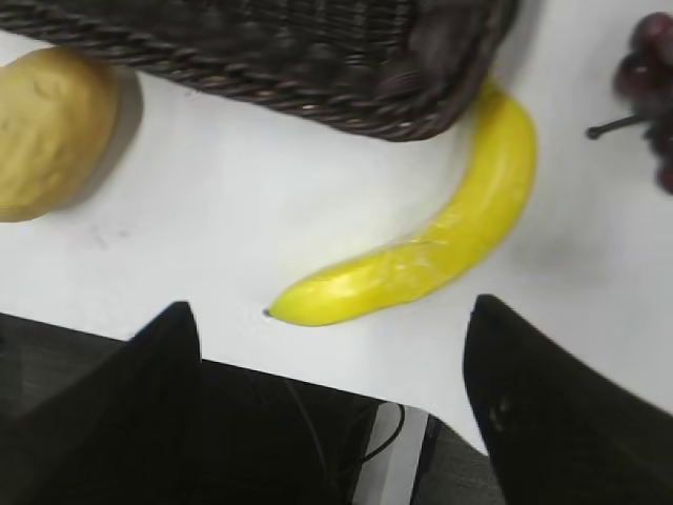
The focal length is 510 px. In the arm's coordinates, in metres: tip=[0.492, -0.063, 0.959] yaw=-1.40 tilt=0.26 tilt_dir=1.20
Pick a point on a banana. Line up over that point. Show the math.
Banana: at (403, 273)
Spot straight below the gripper: (399, 190)
Error right in the image ≈ 0.005 m
Error up in the image ≈ -0.040 m
Image right, in the arm's axes = (cos(yaw), sin(yaw)) = (cos(-1.40), sin(-1.40)) = (0.170, -0.985)
Image up, in the arm's axes = (-sin(yaw), cos(yaw)) = (0.985, 0.170)
Move = error right × image right + error up × image up = 0.005 × (0.170, -0.985) + (-0.040) × (0.985, 0.170) = (-0.039, -0.012) m
Goal = tip + move = (0.492, -0.063) + (-0.039, -0.012) = (0.453, -0.075) m
Distance to move = √((-0.039)² + (-0.012)²) = 0.041 m
Already lined up (within 0.02 m)? 0.041 ≥ 0.02, so no
